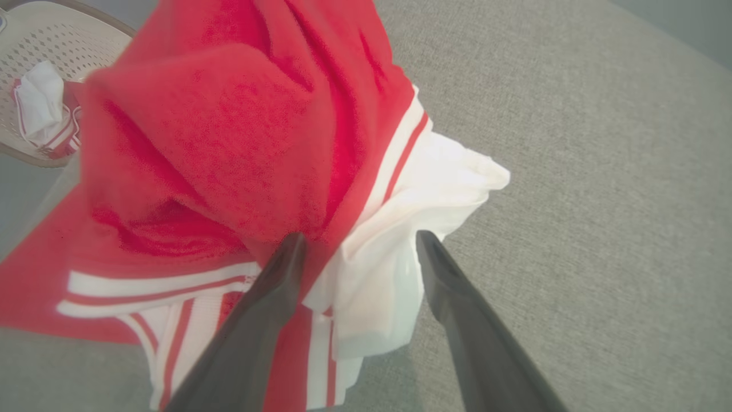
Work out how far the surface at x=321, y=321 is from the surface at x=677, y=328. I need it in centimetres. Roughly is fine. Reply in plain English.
From the surface at x=321, y=321 to the surface at x=677, y=328 it is 19 centimetres.
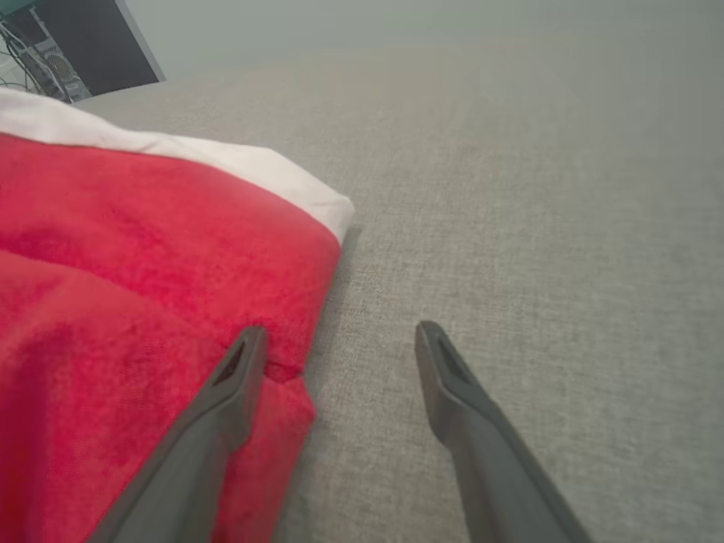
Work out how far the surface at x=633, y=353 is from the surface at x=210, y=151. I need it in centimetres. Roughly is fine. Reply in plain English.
From the surface at x=633, y=353 to the surface at x=210, y=151 it is 15 centimetres.
